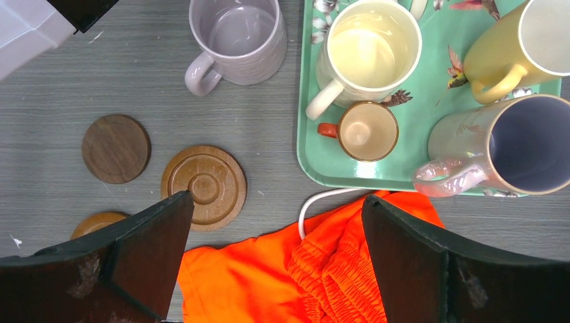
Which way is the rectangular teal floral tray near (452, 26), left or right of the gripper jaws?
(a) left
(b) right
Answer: b
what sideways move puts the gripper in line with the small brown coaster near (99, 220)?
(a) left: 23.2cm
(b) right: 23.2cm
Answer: a
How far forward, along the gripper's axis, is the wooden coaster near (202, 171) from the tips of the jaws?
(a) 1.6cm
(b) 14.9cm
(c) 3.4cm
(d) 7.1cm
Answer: b
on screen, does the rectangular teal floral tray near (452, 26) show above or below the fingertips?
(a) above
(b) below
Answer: a
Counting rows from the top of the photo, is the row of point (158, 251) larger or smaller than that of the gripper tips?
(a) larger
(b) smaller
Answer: a
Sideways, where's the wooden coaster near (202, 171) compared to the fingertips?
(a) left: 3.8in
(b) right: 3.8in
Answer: a
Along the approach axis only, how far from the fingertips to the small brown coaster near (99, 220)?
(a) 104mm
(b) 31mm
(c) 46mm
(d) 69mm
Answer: a
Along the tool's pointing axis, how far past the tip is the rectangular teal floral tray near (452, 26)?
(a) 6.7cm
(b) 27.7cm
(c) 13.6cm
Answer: b
